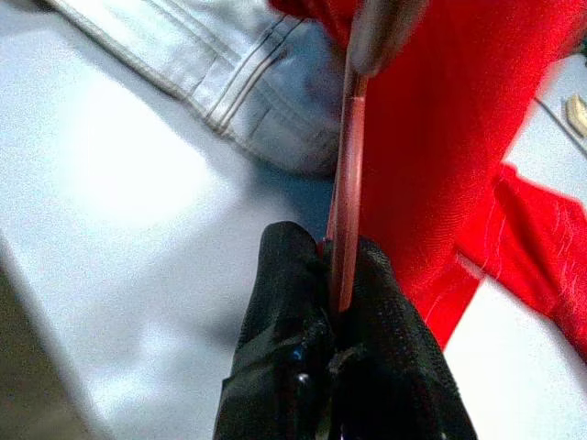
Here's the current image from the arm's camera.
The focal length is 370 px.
Between pixel (x=357, y=38) and pixel (x=105, y=396), the one more in the foreground is pixel (x=357, y=38).
Measured from the camera, pixel (x=83, y=51) is 18.4 cm away.
The depth of pixel (x=222, y=225) is 17.7 cm.
Looking through the camera, pixel (x=581, y=303) is about 28.5 cm away.
Between pixel (x=555, y=184) and pixel (x=526, y=417), the lens is nearest to pixel (x=526, y=417).
